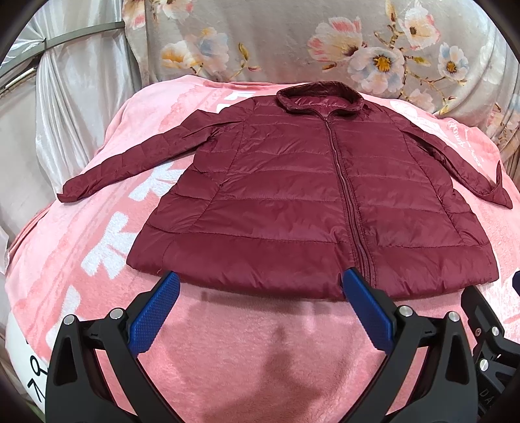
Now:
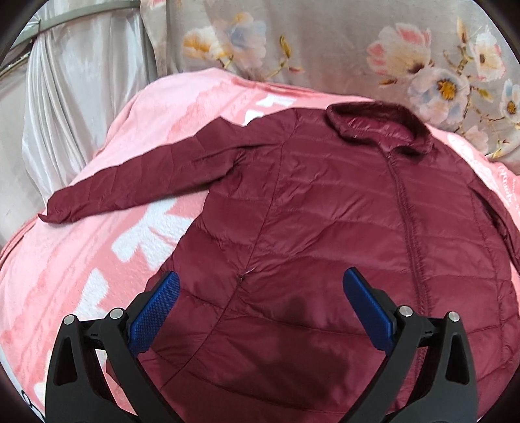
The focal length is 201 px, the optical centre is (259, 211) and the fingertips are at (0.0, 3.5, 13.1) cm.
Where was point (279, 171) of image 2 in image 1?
[241, 135]
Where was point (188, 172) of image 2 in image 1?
[181, 143]
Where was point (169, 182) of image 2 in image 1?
[168, 151]
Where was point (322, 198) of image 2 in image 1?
[271, 145]
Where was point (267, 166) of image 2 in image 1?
[234, 134]
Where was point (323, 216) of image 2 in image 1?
[271, 153]
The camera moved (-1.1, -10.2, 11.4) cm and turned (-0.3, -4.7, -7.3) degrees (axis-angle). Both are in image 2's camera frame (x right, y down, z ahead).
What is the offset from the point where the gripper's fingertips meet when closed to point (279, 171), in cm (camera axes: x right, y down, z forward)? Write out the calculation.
In image 1: (241, 135)
Lens distortion: too large to triangulate
Depth: about 27.0 cm
Right of the camera = (x - centre x) * depth / focal length = (279 - 259) * 27.0 / 201 = 2.7 cm
Down from the camera = (y - centre y) * depth / focal length = (171 - 211) * 27.0 / 201 = -5.4 cm
From the fingertips = (right, down, depth) - fingertips = (2.7, -5.4, 27.0) - (0.0, 3.5, 13.1) = (2.7, -8.9, 13.9) cm
Would the fingertips close on that exact spot? no
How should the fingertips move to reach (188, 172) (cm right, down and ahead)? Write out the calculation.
In image 1: (181, 143)
Lens distortion: too large to triangulate
Depth: about 26.6 cm
Right of the camera: about -9.9 cm
Down from the camera: about -5.4 cm
From the fingertips = (right, down, depth) - fingertips = (-9.9, -5.4, 26.6) - (0.0, 3.5, 13.1) = (-9.9, -8.9, 13.5) cm
Would the fingertips close on that exact spot? no
